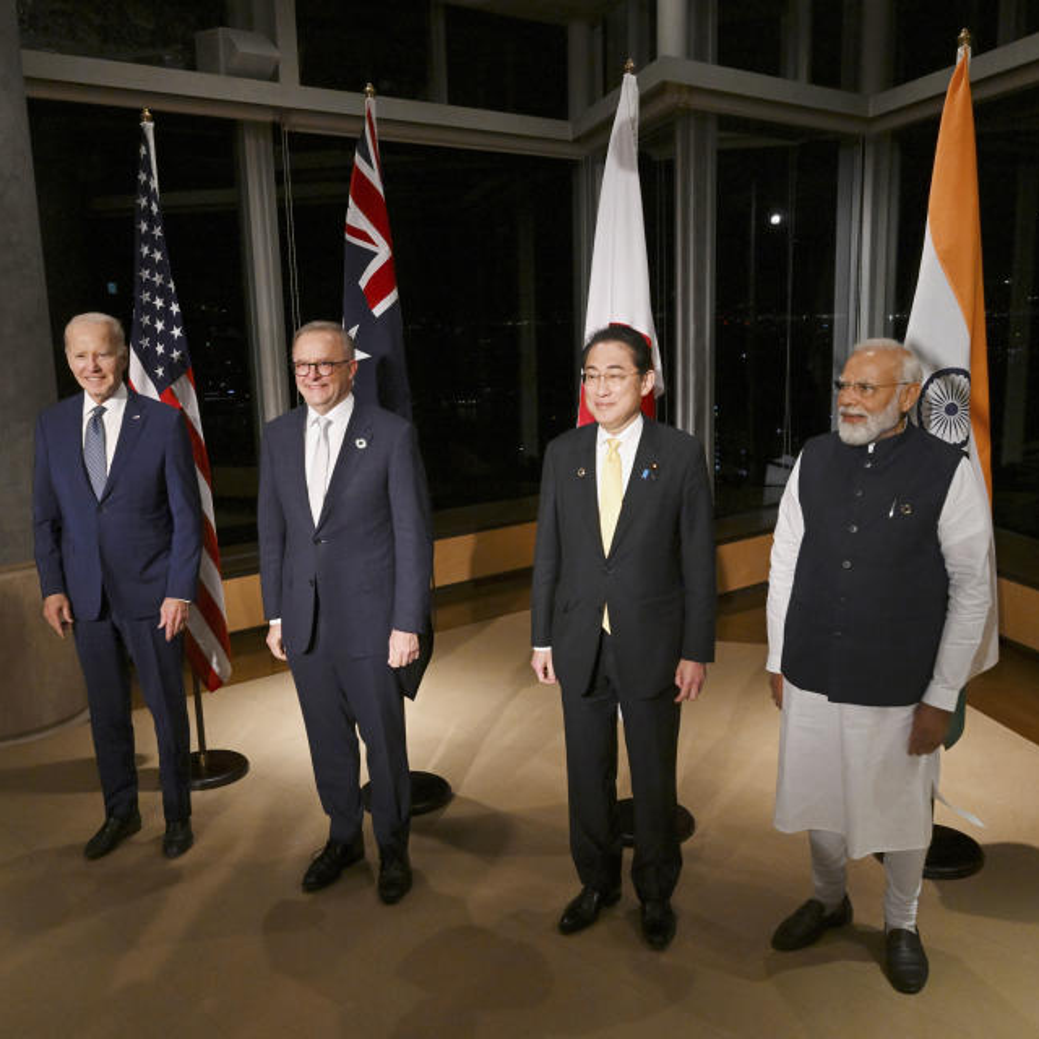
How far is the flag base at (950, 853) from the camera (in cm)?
308.0
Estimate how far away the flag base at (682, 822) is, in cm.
332.6
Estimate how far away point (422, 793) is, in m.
3.641
